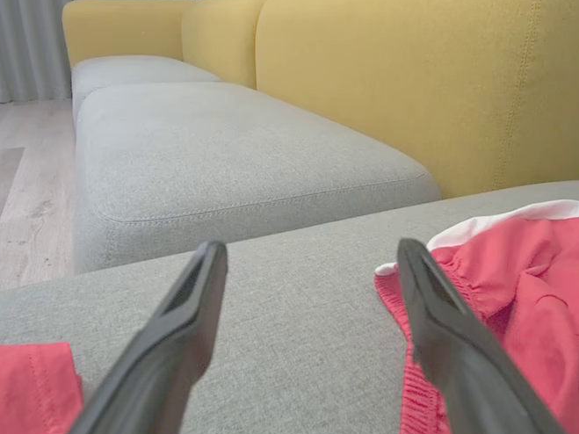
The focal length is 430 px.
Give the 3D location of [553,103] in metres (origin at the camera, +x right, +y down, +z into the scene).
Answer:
(0.418, -0.180, 0.655)

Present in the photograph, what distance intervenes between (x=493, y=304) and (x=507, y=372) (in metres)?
0.20

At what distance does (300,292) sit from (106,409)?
0.811 ft

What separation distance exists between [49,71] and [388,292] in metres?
3.35

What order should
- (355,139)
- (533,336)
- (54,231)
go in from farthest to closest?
(54,231) → (355,139) → (533,336)

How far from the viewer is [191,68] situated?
1887mm

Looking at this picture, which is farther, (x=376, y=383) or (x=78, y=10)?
(x=78, y=10)

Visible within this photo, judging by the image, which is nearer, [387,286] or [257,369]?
[257,369]

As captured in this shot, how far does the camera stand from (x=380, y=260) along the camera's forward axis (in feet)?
1.14

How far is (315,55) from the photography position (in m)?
1.14

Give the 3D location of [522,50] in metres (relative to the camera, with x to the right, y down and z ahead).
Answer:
(0.348, -0.250, 0.622)

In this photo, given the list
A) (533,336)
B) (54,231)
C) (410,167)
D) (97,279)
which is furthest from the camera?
(54,231)

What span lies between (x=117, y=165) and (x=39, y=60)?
9.352ft

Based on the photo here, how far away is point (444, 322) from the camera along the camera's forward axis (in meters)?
0.08

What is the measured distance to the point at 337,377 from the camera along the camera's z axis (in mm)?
230

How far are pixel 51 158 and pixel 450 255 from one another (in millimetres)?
1871

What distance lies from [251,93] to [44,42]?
235.5 centimetres

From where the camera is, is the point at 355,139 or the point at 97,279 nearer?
the point at 97,279

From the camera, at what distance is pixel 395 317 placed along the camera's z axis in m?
0.27

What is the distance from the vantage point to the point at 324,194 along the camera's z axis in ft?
2.05

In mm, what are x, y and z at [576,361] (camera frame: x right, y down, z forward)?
(129, 65, 185)

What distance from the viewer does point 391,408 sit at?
21.2cm

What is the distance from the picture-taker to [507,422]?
0.196ft
